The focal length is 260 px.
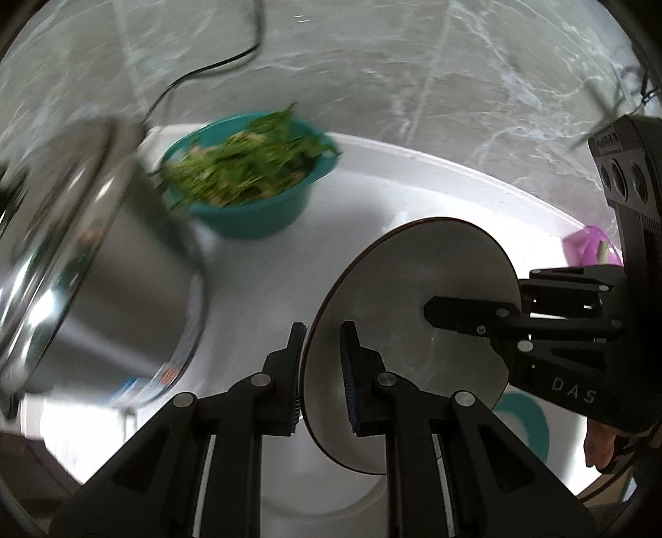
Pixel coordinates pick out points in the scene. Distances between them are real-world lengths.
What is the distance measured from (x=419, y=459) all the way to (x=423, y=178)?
0.376m

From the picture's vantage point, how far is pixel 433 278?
0.137 m

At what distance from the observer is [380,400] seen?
7.2 centimetres

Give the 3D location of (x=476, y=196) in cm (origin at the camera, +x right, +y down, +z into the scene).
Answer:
(24.7, -11.5, 35.1)

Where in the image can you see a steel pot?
[95,265]

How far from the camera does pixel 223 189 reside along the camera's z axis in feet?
0.809

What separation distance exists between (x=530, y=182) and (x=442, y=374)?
371mm

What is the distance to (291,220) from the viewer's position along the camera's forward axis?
0.980ft

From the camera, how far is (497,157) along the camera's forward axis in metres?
0.287

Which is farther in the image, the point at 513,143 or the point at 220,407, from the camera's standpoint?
the point at 513,143

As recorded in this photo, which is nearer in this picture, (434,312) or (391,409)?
(391,409)

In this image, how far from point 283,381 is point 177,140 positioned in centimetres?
41.9

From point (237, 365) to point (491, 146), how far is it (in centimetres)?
42.2

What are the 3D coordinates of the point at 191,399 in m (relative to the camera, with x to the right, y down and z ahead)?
(-0.042, 0.042, 0.066)

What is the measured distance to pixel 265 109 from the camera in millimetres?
301

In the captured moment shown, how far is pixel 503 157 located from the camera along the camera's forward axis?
283 mm

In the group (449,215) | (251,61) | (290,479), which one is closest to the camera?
(290,479)

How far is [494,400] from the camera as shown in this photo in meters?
0.115
